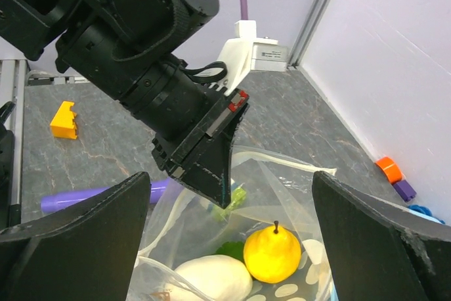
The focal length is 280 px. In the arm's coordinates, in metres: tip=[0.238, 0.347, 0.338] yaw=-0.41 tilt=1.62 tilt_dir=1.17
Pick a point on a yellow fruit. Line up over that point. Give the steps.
Yellow fruit: at (273, 252)
Where the gripper would land: below the picture
Gap right in the picture ≈ 0.108 m
Gap up in the picture ≈ 0.052 m
Picture right, in the arm's axes = (cos(yaw), sin(yaw)) = (cos(-0.41), sin(-0.41)) = (0.917, -0.399)
Picture up, in the arm's axes = (-sin(yaw), cos(yaw)) = (0.399, 0.917)
Move = gap right * picture right + gap up * picture up = 0.108 * (0.917, -0.399) + 0.052 * (0.399, 0.917) = (0.120, 0.005) m
Target = tip + move = (0.238, 0.347) + (0.120, 0.005) = (0.358, 0.352) m
Distance to move = sqrt(0.120^2 + 0.005^2) = 0.120 m
Lined up to begin with (within 0.02 m)? 0.120 >= 0.02, so no
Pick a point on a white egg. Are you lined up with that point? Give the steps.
White egg: at (213, 277)
Where the gripper would land: below the picture
Gap right in the picture ≈ 0.033 m
Gap up in the picture ≈ 0.017 m
Picture right, in the arm's axes = (cos(yaw), sin(yaw)) = (cos(-0.41), sin(-0.41)) = (0.917, -0.399)
Picture up, in the arm's axes = (-sin(yaw), cos(yaw)) = (0.399, 0.917)
Move = gap right * picture right + gap up * picture up = 0.033 * (0.917, -0.399) + 0.017 * (0.399, 0.917) = (0.037, 0.002) m
Target = tip + move = (0.238, 0.347) + (0.037, 0.002) = (0.275, 0.349) m
Distance to move = sqrt(0.037^2 + 0.002^2) = 0.037 m
Lined up (within 0.02 m)? 0.037 >= 0.02, so no
